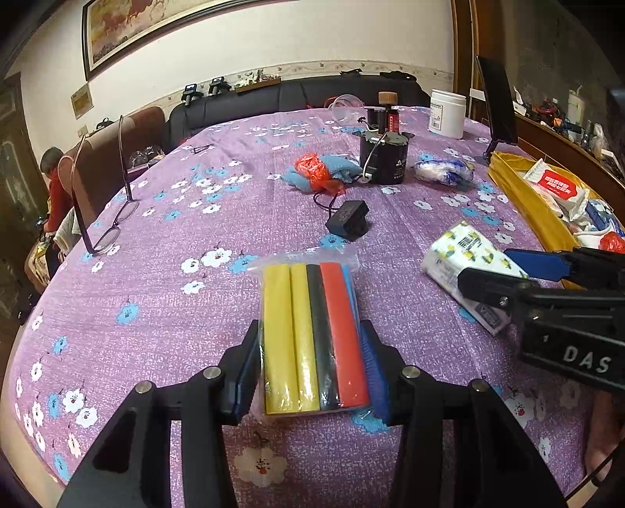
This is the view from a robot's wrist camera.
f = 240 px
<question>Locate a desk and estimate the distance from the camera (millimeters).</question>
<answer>column 156, row 297, 159 mm</answer>
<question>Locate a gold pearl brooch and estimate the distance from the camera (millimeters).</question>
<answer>This image doesn't seem to have a gold pearl brooch in it.</answer>
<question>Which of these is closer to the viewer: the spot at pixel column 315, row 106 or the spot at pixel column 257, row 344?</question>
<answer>the spot at pixel column 257, row 344</answer>
